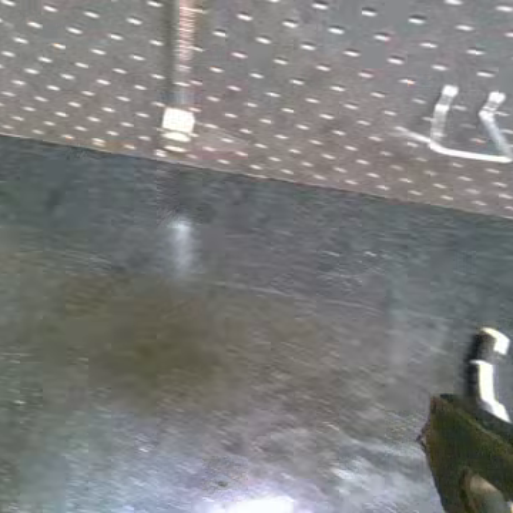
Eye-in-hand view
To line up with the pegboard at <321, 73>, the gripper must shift right.
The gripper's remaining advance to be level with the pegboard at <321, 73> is 23.7 centimeters.
